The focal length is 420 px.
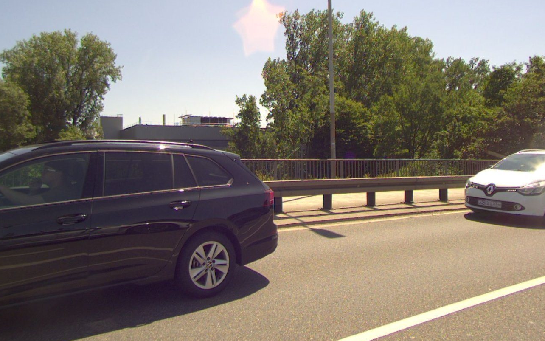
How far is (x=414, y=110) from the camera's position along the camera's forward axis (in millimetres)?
43866

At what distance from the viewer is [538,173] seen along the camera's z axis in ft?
30.1

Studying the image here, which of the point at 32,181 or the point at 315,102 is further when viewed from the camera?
the point at 315,102

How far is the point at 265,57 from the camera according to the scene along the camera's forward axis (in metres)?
74.5

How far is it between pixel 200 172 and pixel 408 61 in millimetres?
70605

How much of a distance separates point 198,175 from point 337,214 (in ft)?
15.6

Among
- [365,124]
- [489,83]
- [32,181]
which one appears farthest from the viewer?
[365,124]

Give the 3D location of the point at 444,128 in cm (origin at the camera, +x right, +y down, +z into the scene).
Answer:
(1602, -384, 4012)

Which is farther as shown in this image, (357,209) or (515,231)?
(357,209)

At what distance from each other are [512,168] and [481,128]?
2168 centimetres

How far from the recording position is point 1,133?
70.1 metres

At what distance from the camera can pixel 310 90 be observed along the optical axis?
1791 inches

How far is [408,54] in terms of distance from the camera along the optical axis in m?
68.2

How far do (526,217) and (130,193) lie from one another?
28.4 feet

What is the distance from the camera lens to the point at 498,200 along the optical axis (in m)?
9.22

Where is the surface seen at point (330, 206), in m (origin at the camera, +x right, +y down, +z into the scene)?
(1.26, 0.73, 9.29)

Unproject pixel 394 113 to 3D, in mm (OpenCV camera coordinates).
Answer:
(13279, -6061, 46634)

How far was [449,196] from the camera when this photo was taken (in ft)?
37.5

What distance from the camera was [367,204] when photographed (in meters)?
9.68

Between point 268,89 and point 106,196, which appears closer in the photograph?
point 106,196

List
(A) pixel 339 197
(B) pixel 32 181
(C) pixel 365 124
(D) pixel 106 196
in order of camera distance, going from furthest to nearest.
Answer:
1. (C) pixel 365 124
2. (A) pixel 339 197
3. (D) pixel 106 196
4. (B) pixel 32 181

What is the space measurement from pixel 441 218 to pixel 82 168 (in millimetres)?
7204

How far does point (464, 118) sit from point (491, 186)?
1255 inches
